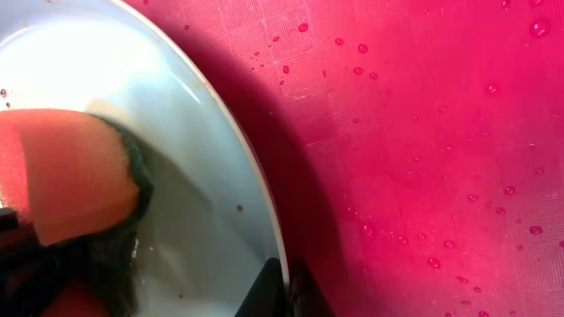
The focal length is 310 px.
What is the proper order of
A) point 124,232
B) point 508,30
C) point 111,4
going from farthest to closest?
point 124,232, point 111,4, point 508,30

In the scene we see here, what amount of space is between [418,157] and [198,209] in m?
0.07

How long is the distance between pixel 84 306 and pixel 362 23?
0.417 ft

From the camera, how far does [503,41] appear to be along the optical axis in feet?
0.24

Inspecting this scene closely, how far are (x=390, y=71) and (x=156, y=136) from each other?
75 mm

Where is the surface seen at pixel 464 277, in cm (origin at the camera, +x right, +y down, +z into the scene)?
(5.0, 3.3, 8.4)

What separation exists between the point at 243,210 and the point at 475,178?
6.5 cm

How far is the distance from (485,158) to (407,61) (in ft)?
0.10

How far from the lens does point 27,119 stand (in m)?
0.09

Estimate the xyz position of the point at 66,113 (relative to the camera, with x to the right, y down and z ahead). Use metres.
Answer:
(-0.067, -0.014, 0.098)

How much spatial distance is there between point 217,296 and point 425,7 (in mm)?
107

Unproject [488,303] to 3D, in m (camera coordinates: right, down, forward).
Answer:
(0.056, 0.039, 0.083)

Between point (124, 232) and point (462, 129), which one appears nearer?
point (462, 129)

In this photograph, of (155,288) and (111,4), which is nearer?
(111,4)

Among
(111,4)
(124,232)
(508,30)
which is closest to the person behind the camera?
(508,30)

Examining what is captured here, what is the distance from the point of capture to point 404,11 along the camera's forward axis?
0.08 metres

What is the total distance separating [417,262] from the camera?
0.09 m

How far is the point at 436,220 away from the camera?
84 millimetres

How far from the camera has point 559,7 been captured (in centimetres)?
6.7

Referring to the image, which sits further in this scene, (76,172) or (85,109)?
(85,109)

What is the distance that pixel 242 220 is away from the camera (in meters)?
0.10

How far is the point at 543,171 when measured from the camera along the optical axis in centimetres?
7.4

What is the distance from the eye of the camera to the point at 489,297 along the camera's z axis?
0.08 m
